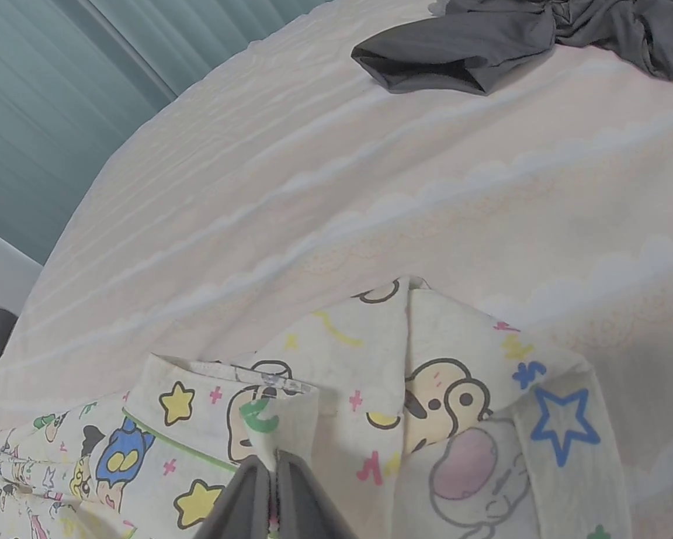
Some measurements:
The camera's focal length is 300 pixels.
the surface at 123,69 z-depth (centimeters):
99.5
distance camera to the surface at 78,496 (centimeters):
11.5
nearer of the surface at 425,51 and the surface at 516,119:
surface at 516,119
